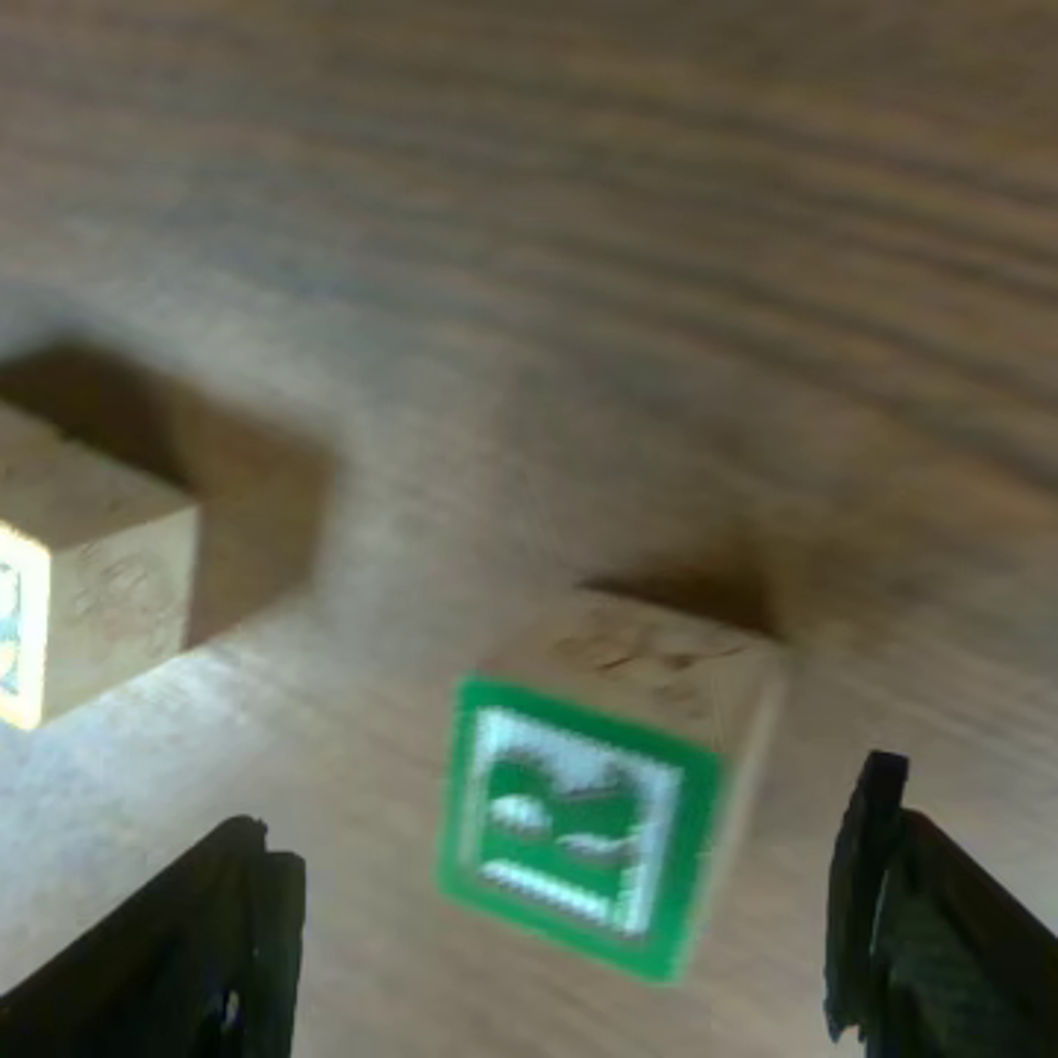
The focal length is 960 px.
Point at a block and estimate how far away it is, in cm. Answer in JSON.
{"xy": [618, 709], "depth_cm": 9.8}
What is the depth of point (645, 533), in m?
0.12
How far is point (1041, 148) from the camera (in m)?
0.09
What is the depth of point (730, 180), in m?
0.11
